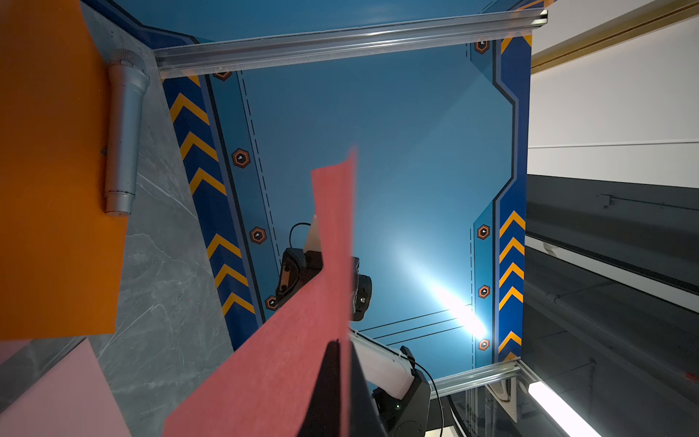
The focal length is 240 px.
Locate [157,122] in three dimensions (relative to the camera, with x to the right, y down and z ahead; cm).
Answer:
(-34.9, -16.4, 46.3)

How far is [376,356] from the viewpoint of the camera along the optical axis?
0.41 metres

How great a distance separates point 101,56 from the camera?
0.35 m

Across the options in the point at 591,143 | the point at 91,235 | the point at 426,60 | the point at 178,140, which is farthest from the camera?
the point at 591,143

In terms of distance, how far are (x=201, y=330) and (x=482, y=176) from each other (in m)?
0.81

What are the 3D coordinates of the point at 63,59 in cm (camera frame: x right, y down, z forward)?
(-33.3, -17.4, 29.3)

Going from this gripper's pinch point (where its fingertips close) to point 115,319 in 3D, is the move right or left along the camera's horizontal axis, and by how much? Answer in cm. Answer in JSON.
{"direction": "left", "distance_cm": 28.4}

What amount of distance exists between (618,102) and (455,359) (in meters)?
1.63

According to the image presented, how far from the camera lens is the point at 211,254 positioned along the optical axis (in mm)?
663

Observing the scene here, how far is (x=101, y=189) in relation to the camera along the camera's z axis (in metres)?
0.32

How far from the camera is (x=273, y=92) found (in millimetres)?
607

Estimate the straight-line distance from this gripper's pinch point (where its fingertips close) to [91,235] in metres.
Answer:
0.36

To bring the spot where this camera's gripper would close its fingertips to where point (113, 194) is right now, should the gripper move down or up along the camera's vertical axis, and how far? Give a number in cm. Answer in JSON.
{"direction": "up", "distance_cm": 7.5}

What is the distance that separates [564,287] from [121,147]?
9.744 ft

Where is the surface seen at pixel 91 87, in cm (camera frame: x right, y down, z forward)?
(-33.3, -15.8, 32.5)

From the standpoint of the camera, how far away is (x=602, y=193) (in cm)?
228.4

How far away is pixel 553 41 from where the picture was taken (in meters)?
1.59

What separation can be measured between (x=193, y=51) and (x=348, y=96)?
1.178ft

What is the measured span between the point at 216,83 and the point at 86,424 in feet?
1.97

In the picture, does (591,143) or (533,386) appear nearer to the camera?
(533,386)

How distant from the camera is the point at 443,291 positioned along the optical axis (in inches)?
31.16

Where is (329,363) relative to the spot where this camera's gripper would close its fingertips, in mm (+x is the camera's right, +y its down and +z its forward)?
(-4, -5, -15)

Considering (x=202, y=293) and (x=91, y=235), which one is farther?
(x=202, y=293)

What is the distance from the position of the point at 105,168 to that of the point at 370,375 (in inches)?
19.31

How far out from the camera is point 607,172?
57.81 inches

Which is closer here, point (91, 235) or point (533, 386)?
point (91, 235)

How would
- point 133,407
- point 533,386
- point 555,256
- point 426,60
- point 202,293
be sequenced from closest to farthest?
point 133,407 < point 202,293 < point 426,60 < point 533,386 < point 555,256
